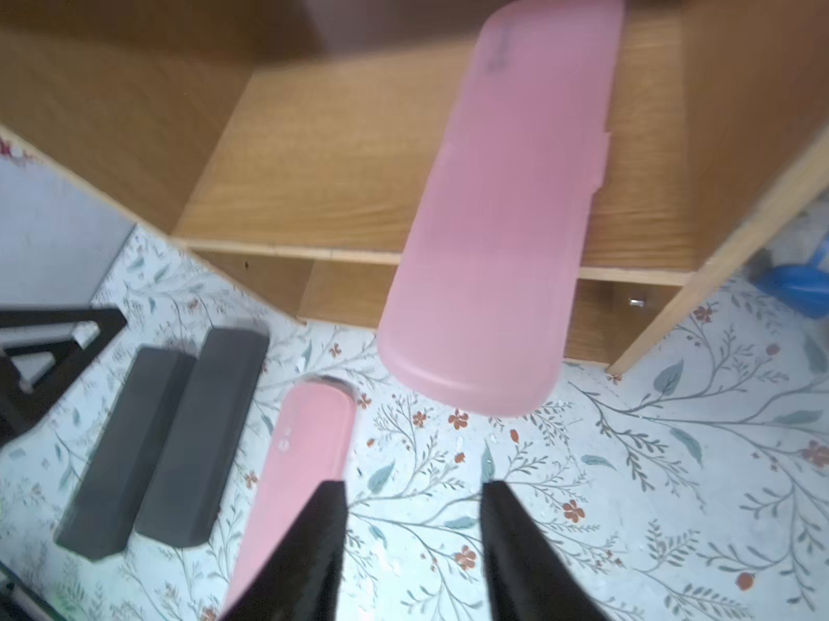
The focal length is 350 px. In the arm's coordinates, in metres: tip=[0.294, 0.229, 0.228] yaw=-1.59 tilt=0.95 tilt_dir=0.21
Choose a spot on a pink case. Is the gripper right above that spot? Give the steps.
Pink case: pixel (473, 330)
Where the gripper would land: (493, 493)
Offset right in the image: about 0.016 m, after correcting for the viewing angle (in raw pixels, the point is left of the landing spot)
Offset up in the image: about 0.055 m
Image right, in the arm's axes = (cos(yaw), sin(yaw)) = (cos(-1.59), sin(-1.59)) = (-0.019, -1.000)
Image up, in the arm's axes = (-sin(yaw), cos(yaw)) = (1.000, -0.019)
Move = offset right * image right + offset up * image up = 0.016 * (-0.019, -1.000) + 0.055 * (1.000, -0.019) = (0.055, -0.017) m
Goal = tip + move = (0.294, 0.229) + (0.055, -0.017) = (0.349, 0.212) m
Distance to move = sqrt(0.055^2 + (-0.017)^2) = 0.058 m
Lined up (within 0.02 m)? 0.058 >= 0.02, so no
